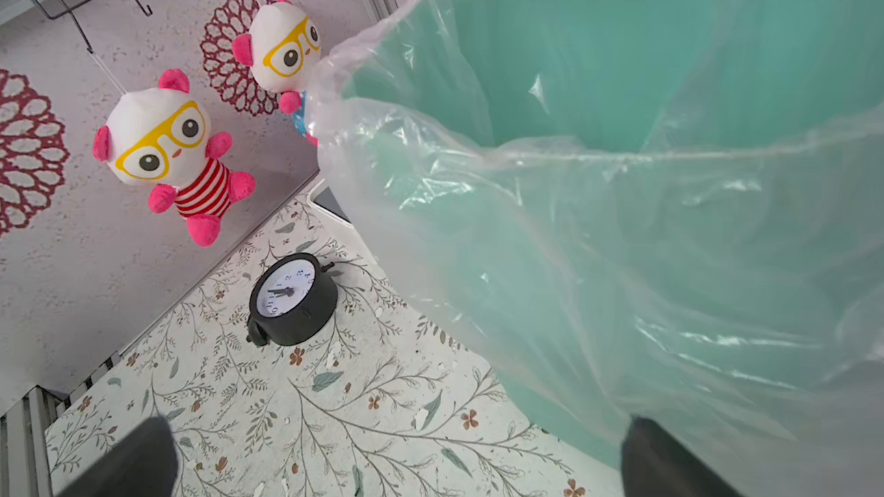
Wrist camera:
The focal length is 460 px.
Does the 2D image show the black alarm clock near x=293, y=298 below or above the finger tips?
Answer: above
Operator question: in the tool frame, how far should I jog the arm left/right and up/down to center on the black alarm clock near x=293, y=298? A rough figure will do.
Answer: left 11 centimetres and down 22 centimetres
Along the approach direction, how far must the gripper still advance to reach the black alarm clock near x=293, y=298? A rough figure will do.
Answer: 32 centimetres
